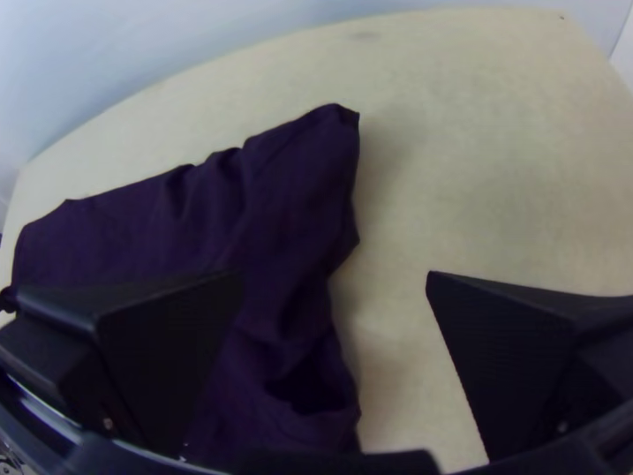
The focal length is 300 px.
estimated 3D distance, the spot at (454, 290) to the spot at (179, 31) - 18.1 in
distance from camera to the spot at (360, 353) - 7.6 in
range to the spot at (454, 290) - 3.4 in
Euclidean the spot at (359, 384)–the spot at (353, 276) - 3.0 in
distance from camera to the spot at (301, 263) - 7.4 in
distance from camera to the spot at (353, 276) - 8.3 in
